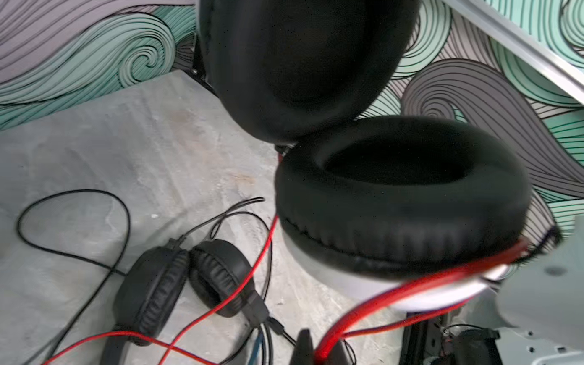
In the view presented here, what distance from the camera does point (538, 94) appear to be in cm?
45.5

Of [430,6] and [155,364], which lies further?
[430,6]

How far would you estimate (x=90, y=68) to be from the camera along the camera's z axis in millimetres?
548

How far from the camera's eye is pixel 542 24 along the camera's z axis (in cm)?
41.2

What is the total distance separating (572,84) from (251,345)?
23.97 inches

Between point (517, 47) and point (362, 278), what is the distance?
20.57 inches

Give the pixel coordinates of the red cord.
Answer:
(440, 274)

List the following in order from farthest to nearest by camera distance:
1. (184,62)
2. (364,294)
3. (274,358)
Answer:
(184,62) → (274,358) → (364,294)

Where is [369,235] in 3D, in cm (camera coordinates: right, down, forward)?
(2.2, 1.4, 7.9)

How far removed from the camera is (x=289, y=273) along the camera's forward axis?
49.1cm

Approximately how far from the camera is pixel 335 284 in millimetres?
93

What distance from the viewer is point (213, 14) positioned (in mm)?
96

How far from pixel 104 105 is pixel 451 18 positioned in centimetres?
65.0

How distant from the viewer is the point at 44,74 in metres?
0.49

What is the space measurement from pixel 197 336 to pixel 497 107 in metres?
0.61

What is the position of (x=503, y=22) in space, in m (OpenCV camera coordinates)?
(0.332, -0.234, 0.414)

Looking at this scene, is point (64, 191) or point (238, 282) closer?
point (238, 282)

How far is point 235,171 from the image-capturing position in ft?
1.92
